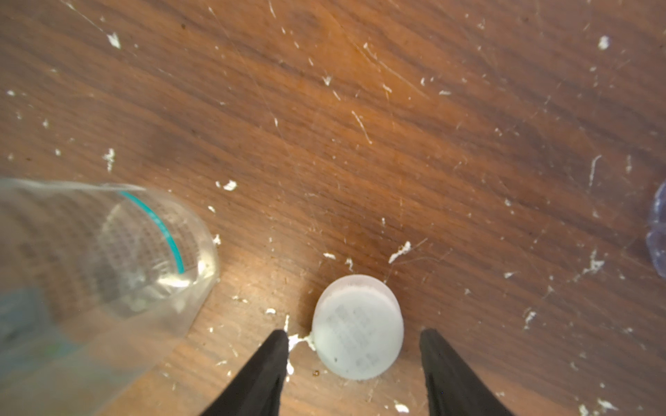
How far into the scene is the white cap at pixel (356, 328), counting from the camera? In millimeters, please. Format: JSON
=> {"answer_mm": 100}
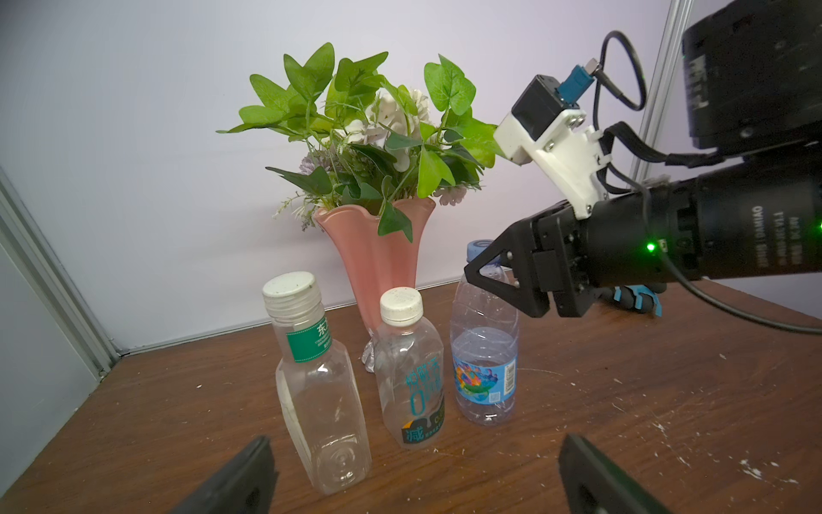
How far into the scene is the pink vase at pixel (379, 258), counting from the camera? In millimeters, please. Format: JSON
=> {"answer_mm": 338}
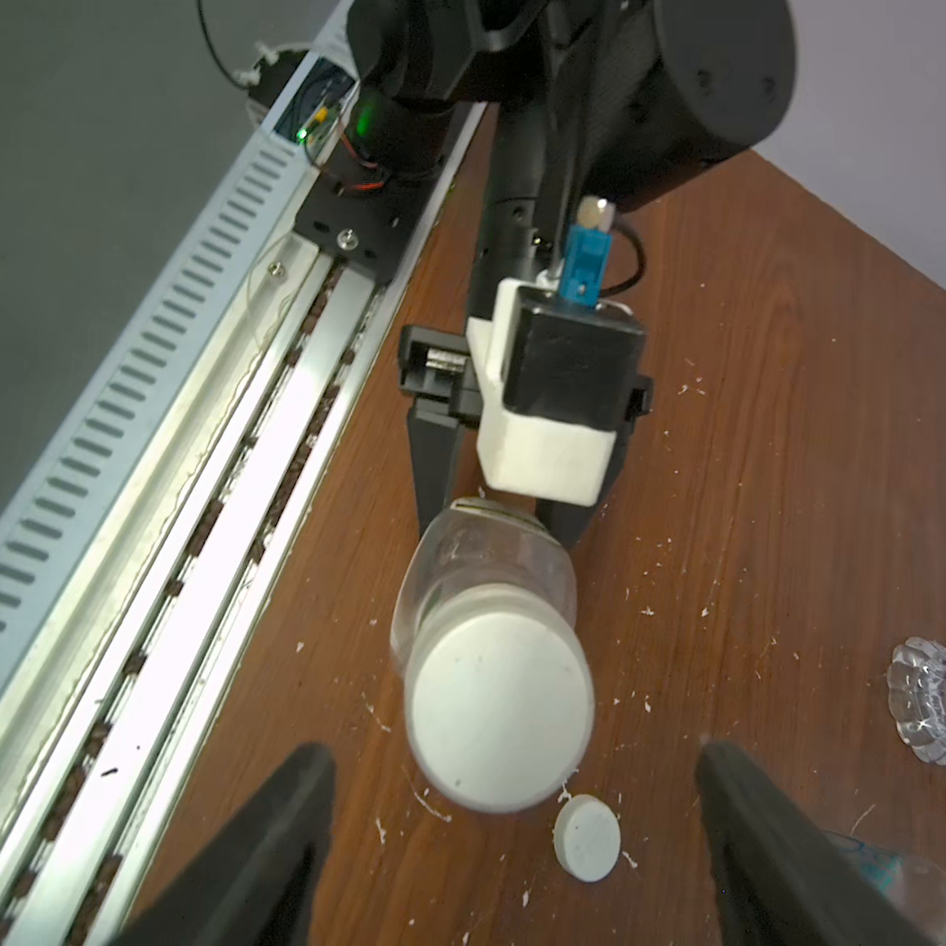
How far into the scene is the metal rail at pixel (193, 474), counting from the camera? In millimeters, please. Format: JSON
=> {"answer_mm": 313}
